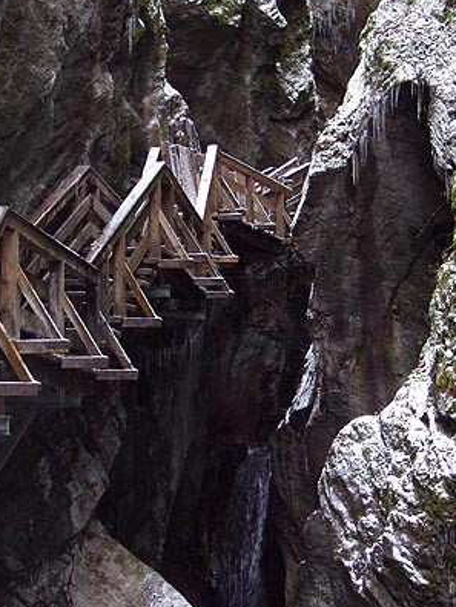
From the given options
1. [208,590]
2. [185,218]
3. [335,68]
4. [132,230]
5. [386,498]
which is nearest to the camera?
[386,498]

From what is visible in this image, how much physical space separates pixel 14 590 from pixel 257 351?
381 inches

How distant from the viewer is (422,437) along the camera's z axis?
345 inches

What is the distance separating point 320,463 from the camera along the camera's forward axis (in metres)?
15.9

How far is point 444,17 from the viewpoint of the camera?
12.0 m

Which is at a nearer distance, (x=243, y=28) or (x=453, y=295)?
(x=453, y=295)

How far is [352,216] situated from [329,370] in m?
2.27

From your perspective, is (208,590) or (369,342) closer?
(369,342)

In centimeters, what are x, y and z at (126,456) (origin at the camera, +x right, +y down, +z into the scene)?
(-131, 197, 1406)

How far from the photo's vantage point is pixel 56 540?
35.9 ft

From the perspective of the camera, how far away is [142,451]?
568 inches

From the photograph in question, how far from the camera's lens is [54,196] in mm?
10655

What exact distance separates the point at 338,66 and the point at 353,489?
19154 millimetres

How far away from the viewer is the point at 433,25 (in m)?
12.1

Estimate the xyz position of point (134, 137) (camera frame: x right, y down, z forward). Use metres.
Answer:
(-1.21, -2.14, 14.28)

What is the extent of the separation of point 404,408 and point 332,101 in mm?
18996

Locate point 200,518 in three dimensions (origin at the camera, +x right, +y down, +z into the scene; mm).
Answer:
(-485, 3767, 18939)

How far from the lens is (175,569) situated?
1799 cm

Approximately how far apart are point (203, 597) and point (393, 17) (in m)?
10.3

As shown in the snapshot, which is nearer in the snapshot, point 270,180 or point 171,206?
point 171,206

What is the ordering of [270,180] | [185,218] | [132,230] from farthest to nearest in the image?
[270,180], [185,218], [132,230]

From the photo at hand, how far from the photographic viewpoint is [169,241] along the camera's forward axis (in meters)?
11.1

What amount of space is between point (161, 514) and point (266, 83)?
9.25m
